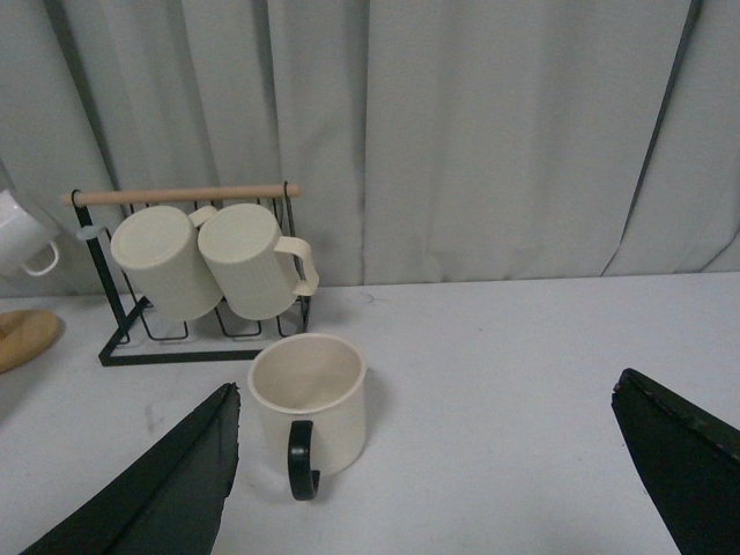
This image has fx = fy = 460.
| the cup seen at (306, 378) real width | 3 inches |
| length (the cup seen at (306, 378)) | 5 inches |
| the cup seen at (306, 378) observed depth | 17 inches |
